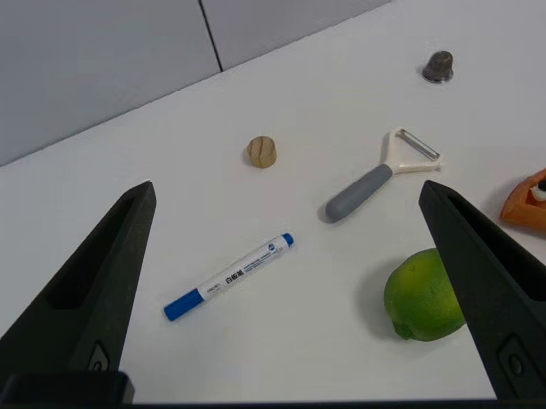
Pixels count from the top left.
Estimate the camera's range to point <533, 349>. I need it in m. It's about 0.074 m away.
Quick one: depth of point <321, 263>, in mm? Point <321, 263> sits about 368 mm away.
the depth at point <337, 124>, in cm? About 45.0 cm.
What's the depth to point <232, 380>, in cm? Depth: 32.6 cm.
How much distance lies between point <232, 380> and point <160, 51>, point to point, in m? My estimate is 0.393 m.
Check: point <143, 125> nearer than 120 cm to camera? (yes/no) yes
